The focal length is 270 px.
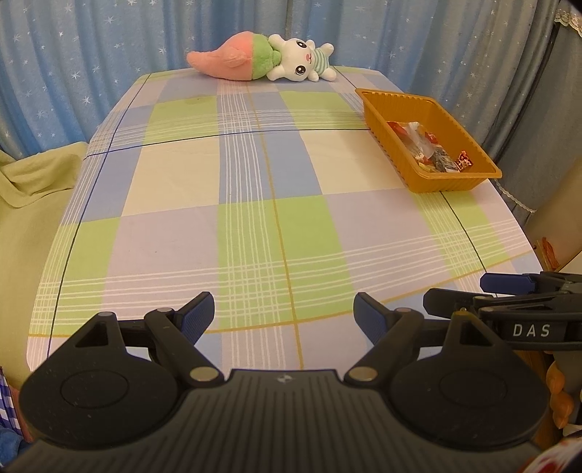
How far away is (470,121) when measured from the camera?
1.090 metres

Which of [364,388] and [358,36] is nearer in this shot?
[364,388]

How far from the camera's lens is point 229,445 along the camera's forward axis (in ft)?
0.126

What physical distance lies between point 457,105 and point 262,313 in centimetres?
140.4

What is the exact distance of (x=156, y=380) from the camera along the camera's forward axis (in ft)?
0.177

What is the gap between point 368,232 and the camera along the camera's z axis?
1.152ft

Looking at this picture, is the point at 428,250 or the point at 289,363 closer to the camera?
the point at 289,363

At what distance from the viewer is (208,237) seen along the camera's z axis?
0.330m

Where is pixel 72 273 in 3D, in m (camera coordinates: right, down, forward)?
(-0.281, 0.057, 0.276)

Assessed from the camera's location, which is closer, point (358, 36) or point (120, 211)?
point (120, 211)

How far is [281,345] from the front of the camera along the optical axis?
0.256 metres

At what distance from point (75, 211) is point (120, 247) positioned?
0.434ft

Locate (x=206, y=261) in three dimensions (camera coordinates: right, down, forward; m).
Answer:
(-0.091, 0.036, 0.309)

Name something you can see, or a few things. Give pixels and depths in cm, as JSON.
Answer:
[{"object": "starred blue curtain", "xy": [109, 55], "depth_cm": 62.0}]

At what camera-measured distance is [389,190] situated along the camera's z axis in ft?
1.334

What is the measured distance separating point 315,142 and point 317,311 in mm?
307

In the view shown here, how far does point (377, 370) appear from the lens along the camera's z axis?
6.1 cm

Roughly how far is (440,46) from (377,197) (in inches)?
34.30
